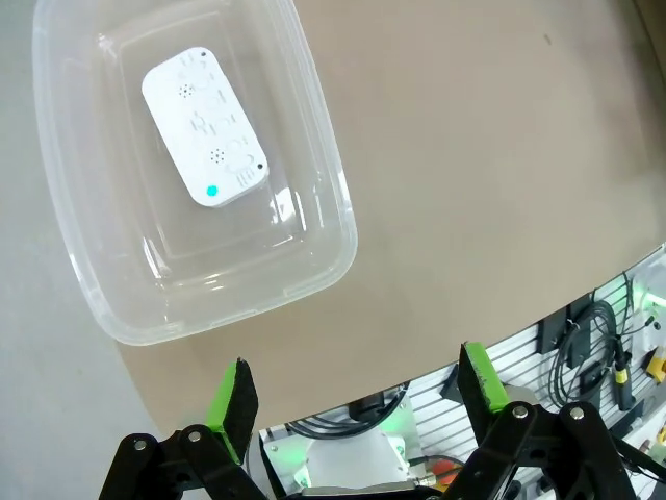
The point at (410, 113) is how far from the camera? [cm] 37.0 cm
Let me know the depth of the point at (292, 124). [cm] 34.9 cm
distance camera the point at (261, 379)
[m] 0.376 m
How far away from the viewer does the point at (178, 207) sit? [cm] 33.9 cm
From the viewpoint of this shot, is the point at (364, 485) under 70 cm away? yes
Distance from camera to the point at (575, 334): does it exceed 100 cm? no
